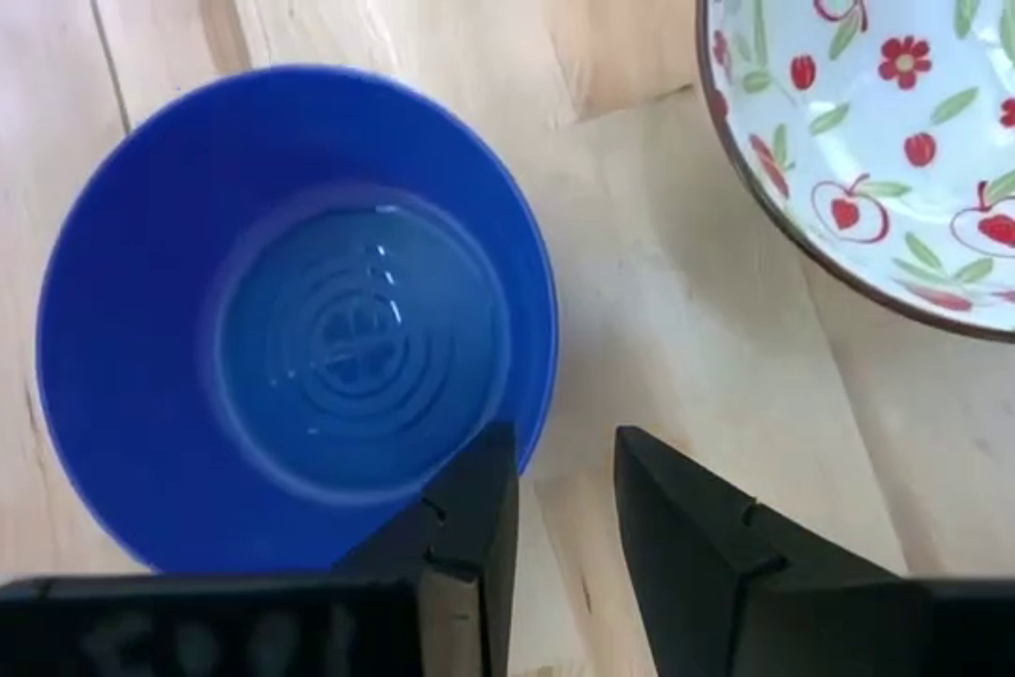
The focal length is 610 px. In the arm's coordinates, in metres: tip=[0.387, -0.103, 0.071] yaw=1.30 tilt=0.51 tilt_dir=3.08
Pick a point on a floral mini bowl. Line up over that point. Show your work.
Floral mini bowl: pixel (914, 113)
Going straight down, the gripper lands at: (580, 445)
Offset right in the image ≈ 0.089 m
Offset up in the image ≈ 0.086 m
Image right, in the arm's axes = (cos(yaw), sin(yaw)) = (cos(1.30), sin(1.30)) = (0.267, 0.964)
Image up, in the arm's axes = (-sin(yaw), cos(yaw)) = (-0.964, 0.267)
Move = offset right × image right + offset up × image up = 0.089 × (0.267, 0.964) + 0.086 × (-0.964, 0.267) = (-0.059, 0.109) m
Target = tip + move = (0.387, -0.103) + (-0.059, 0.109) = (0.328, 0.006) m
Length of the move = √((-0.059)² + 0.109²) = 0.124 m
Lined up already (within 0.02 m)? 0.124 ≥ 0.02, so no
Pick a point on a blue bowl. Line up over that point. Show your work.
Blue bowl: pixel (299, 301)
Going straight down, the gripper lands at: (580, 445)
Offset right in the image ≈ -0.082 m
Offset up in the image ≈ 0.043 m
Image right, in the arm's axes = (cos(yaw), sin(yaw)) = (cos(1.30), sin(1.30)) = (0.267, 0.964)
Image up, in the arm's axes = (-sin(yaw), cos(yaw)) = (-0.964, 0.267)
Move = offset right × image right + offset up × image up = -0.082 × (0.267, 0.964) + 0.043 × (-0.964, 0.267) = (-0.063, -0.068) m
Target = tip + move = (0.387, -0.103) + (-0.063, -0.068) = (0.324, -0.171) m
Length of the move = √((-0.063)² + (-0.068)²) = 0.093 m
Lined up already (within 0.02 m)? 0.093 ≥ 0.02, so no
